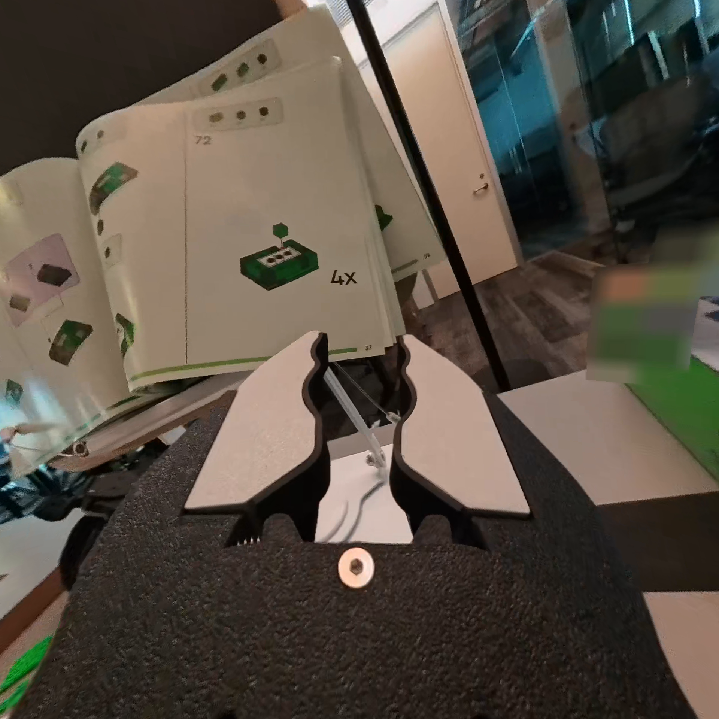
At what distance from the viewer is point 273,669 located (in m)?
0.039

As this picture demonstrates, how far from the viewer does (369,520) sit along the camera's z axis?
0.820ft

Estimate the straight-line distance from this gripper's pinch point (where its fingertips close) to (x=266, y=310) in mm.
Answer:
52

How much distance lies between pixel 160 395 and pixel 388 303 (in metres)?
0.159

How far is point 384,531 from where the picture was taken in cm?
23.3

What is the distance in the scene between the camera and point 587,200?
2751 millimetres

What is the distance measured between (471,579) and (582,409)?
267 mm

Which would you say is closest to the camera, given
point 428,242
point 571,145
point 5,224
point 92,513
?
point 428,242

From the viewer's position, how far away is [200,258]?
0.160 metres

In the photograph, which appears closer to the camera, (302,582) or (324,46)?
(302,582)

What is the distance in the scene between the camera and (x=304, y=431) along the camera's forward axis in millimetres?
79

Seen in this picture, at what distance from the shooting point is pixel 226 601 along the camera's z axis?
4.5 centimetres

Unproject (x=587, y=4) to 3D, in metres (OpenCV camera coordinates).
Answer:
(2.228, -3.466, 2.944)

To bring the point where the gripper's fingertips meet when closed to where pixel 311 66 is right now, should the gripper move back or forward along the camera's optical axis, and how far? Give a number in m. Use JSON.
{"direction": "forward", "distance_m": 0.041}

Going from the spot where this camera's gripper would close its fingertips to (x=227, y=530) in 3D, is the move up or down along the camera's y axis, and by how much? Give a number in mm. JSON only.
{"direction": "down", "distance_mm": 42}

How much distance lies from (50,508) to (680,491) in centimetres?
55.5

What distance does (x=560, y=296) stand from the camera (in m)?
2.105

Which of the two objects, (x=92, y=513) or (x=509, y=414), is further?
(x=92, y=513)

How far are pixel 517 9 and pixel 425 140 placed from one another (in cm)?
120.4

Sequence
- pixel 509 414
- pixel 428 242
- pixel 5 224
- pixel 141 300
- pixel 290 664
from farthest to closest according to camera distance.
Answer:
pixel 5 224 → pixel 428 242 → pixel 141 300 → pixel 509 414 → pixel 290 664

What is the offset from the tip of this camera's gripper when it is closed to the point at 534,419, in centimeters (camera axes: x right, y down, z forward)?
(15.5, 6.3, 12.4)

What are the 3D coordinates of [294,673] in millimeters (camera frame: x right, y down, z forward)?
(-8, 41, 39)

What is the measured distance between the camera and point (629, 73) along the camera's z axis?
9.108 feet

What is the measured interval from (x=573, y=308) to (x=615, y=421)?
2.008 meters

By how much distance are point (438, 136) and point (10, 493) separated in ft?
21.562

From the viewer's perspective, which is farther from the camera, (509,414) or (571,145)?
(571,145)

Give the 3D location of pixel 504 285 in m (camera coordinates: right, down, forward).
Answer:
(1.398, -0.714, 2.913)
